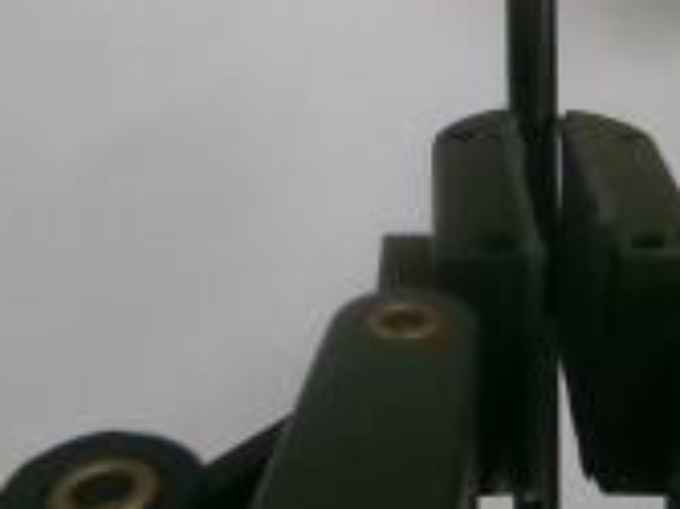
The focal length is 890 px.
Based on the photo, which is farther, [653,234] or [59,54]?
[59,54]

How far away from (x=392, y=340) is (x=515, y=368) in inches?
0.66

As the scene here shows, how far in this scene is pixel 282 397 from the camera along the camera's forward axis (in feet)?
0.678

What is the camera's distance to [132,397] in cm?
20.1

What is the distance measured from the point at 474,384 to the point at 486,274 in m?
0.017

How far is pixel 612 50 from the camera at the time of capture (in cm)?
27.1

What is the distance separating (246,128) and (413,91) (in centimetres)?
4.8

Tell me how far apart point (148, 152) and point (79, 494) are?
0.168m

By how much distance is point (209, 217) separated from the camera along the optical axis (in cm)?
22.3

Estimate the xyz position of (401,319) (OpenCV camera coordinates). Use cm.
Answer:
(0.6, 0.6, 8.1)

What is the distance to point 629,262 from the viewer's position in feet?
0.267

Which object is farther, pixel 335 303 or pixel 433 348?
pixel 335 303

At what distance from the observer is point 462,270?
0.280 feet

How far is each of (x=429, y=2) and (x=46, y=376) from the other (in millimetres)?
150

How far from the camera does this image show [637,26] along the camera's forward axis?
0.278 meters

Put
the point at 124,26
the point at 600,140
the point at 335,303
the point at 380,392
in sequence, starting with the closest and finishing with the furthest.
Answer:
the point at 380,392 < the point at 600,140 < the point at 335,303 < the point at 124,26

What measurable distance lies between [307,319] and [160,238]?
0.129 feet

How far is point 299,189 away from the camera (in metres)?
0.230

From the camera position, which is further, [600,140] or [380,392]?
[600,140]

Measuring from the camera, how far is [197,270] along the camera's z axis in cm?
21.6

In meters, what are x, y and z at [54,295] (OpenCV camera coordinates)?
(-0.062, 0.009, 0.208)

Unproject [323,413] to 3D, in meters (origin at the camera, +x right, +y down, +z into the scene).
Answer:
(-0.001, 0.012, 0.068)

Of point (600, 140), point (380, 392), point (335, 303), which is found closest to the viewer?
point (380, 392)
